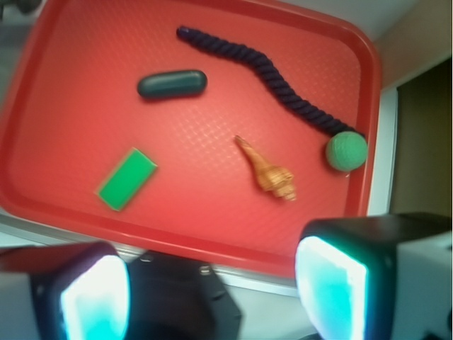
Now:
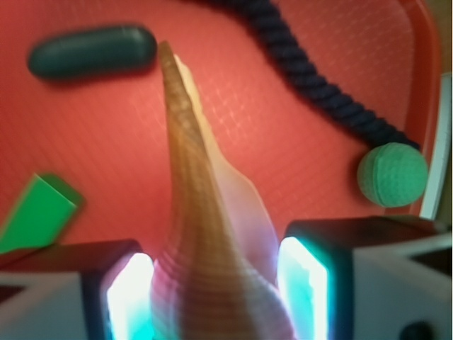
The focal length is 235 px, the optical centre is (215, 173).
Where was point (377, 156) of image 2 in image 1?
[334, 138]
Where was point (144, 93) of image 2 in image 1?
[197, 106]
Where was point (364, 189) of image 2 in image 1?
[329, 159]
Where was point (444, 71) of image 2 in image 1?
[383, 87]
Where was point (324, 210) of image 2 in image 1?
[307, 177]
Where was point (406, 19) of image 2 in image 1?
[353, 61]
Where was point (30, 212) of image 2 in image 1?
[129, 170]
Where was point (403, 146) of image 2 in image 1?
[349, 131]
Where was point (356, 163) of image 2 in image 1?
[325, 147]
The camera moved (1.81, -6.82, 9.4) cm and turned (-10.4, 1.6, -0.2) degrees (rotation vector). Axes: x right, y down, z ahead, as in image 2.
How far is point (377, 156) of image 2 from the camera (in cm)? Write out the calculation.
Match in image 1: (334, 138)
Lens distortion: too large to triangulate
Depth ≈ 13.5 cm
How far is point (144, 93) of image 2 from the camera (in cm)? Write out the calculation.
Match in image 1: (197, 106)
Lens distortion: small
With the camera's turn undone = (197, 106) rotated by (10.4, -1.6, 0.2) degrees = (189, 56)
Parallax in x = 189 − 144 = 45 px
Pixels from centre = 189 − 215 = -26 px
Depth = (focal length × move right − pixels from centre × move ahead) ÷ parallax = (235 × 1.81 − (-26) × 9.4) ÷ 45 = (425.35 − (-244.4)) ÷ 45 = 669.75 ÷ 45 = 14.9 cm
